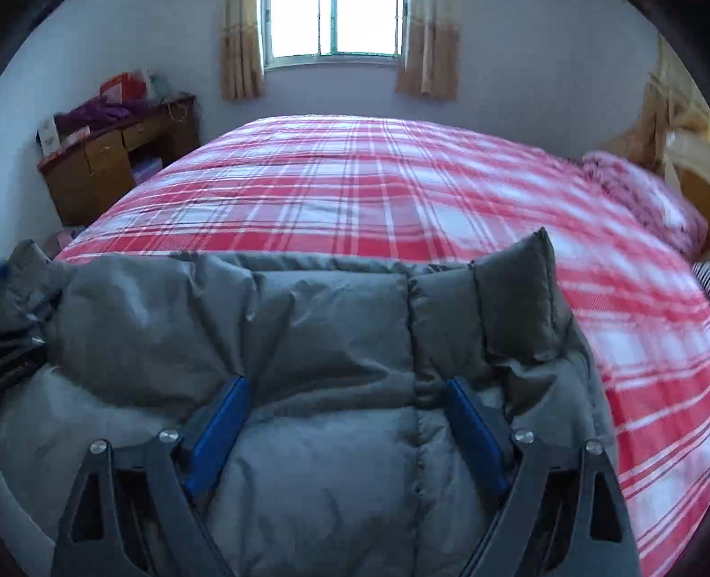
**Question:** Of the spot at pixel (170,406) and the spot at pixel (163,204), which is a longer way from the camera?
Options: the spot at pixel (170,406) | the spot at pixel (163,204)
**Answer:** the spot at pixel (163,204)

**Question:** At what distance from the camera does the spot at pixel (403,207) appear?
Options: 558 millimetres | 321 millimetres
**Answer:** 321 millimetres

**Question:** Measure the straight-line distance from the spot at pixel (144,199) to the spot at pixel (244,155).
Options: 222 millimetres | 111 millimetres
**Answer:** 222 millimetres

